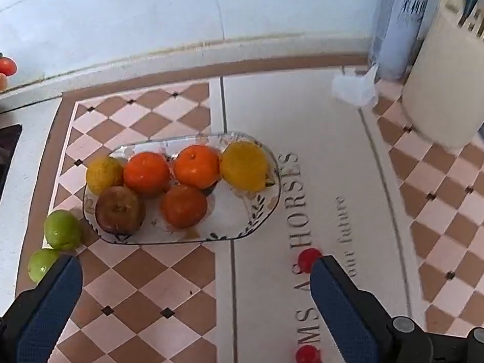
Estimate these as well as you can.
- From this photo, how wide is the yellow lemon @ <243, 163>?
- 5.9cm.
- Range to the yellow lemon @ <243, 163>?
- 37.8cm.
